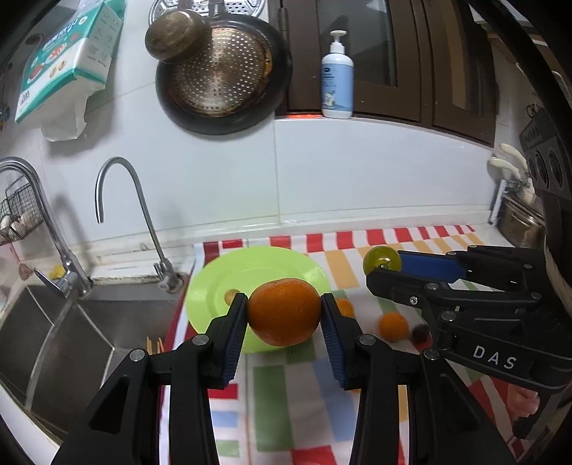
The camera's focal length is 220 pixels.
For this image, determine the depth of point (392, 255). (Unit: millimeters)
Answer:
About 136mm
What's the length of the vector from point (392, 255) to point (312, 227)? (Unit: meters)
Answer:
About 0.307m
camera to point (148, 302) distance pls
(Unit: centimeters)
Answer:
About 34.4cm
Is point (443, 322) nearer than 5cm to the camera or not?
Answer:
No
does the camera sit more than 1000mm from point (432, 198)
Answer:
No
